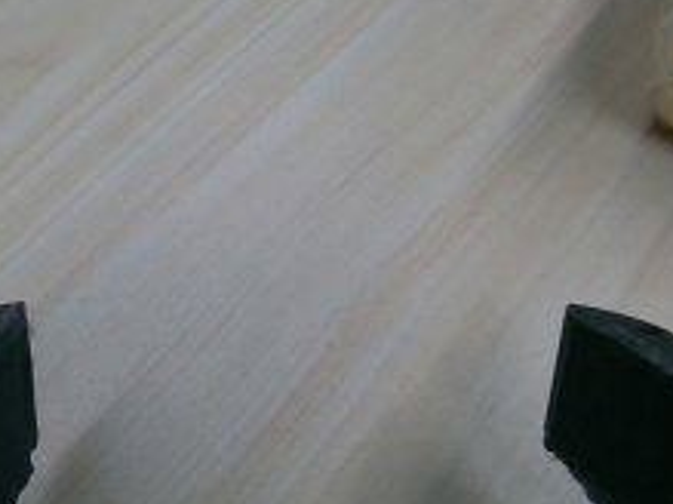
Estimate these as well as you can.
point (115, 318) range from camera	12 centimetres.
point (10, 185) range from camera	13 centimetres.
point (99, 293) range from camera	12 centimetres.
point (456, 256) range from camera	14 centimetres.
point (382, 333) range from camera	13 centimetres.
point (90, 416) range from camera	11 centimetres.
